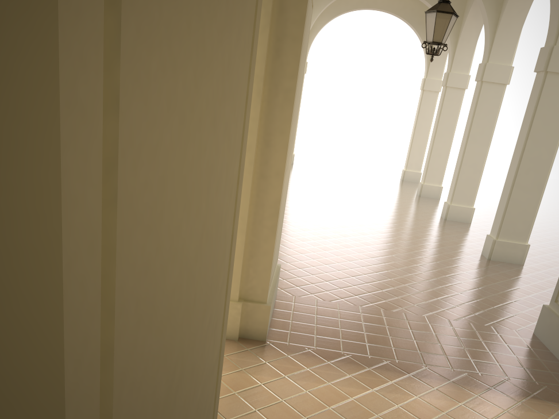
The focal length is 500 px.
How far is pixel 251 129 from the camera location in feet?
16.0

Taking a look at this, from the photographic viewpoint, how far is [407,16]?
20.4 meters

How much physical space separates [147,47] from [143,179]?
0.18m

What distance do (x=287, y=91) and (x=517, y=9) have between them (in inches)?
403

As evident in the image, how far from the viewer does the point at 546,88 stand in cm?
961

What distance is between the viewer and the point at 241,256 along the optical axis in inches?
201

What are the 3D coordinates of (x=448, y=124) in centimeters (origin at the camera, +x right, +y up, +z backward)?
(557, 275, -1728)

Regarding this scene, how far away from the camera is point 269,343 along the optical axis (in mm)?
5299

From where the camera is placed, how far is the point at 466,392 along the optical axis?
15.8 ft

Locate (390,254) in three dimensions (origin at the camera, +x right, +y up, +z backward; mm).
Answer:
(2125, -865, -9588)

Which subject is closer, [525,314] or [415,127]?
[525,314]

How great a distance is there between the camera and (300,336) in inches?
219

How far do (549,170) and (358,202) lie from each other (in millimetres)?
5701

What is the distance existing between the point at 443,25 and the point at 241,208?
471 centimetres

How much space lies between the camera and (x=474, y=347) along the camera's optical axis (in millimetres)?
5912

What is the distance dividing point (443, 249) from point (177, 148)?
10.3m

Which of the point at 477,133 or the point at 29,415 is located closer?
the point at 29,415

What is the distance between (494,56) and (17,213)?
47.0 ft

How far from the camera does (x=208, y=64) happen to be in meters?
1.11

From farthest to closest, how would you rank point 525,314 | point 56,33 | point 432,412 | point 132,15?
1. point 525,314
2. point 432,412
3. point 132,15
4. point 56,33

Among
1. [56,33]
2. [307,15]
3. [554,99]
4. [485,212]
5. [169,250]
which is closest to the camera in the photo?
[56,33]

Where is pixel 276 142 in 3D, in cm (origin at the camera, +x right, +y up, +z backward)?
(-3, 63, -497)

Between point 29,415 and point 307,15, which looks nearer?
point 29,415
